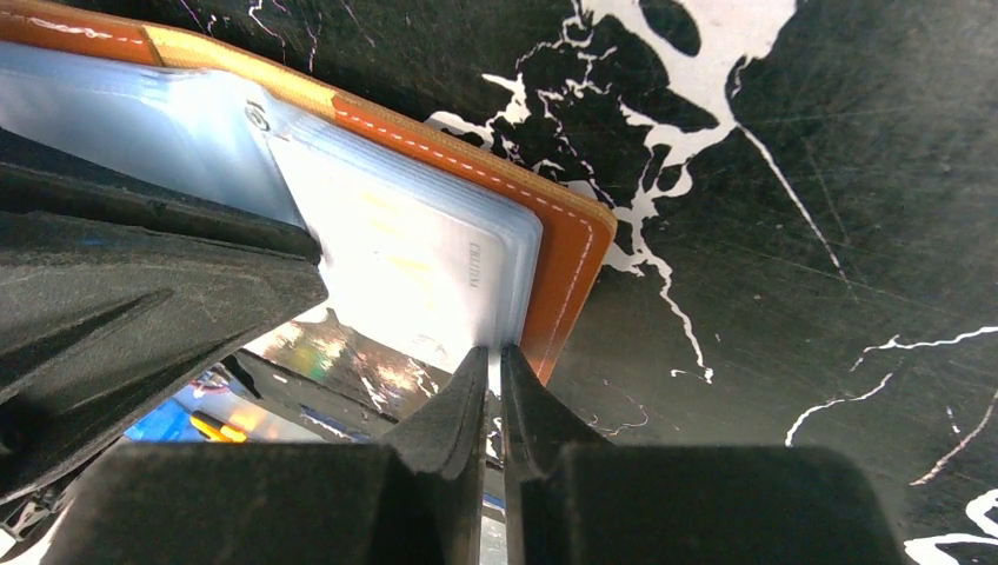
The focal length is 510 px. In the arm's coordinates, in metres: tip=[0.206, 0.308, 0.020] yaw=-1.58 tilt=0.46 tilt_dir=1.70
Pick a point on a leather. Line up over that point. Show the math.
Leather: at (35, 32)
Where the gripper would land: (503, 334)
Offset right in the picture ≈ -0.099 m
Offset up in the picture ≈ 0.079 m
Picture right, in the arm's axes = (cos(yaw), sin(yaw)) = (cos(-1.58), sin(-1.58)) = (-0.009, -1.000)
Picture up, in the arm's axes = (-sin(yaw), cos(yaw)) = (1.000, -0.009)
Move = offset right × picture right + offset up × picture up = -0.099 × (-0.009, -1.000) + 0.079 × (1.000, -0.009) = (0.080, 0.098) m
Target = tip + move = (0.206, 0.308) + (0.080, 0.098) = (0.286, 0.406) m
Distance to move = √(0.080² + 0.098²) = 0.127 m
Lined up before the move (within 0.02 m)? 0.127 ≥ 0.02, so no
